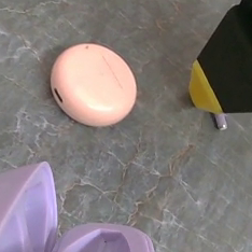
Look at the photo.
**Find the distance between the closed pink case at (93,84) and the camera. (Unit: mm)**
226 millimeters

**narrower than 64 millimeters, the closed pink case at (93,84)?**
Yes

